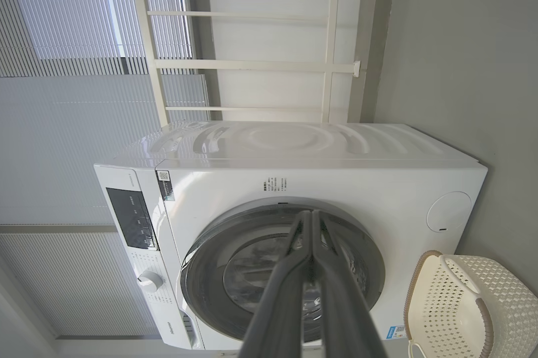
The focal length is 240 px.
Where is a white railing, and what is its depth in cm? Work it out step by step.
Position in the image: (327, 67)
Edge pixels: (147, 63), (333, 58)
Size in pixels = sqrt((333 - 147)^2 + (63 - 58)^2) = 186 px
Actual size ≈ 80.9 cm
Depth = focal length * actual size / size in pixels = 240 * 80.9 / 186 = 104.4 cm
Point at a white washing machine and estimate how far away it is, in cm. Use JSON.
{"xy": [210, 185], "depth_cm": 44.8}
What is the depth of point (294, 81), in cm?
118.2
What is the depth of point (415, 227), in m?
0.511
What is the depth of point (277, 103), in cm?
121.7
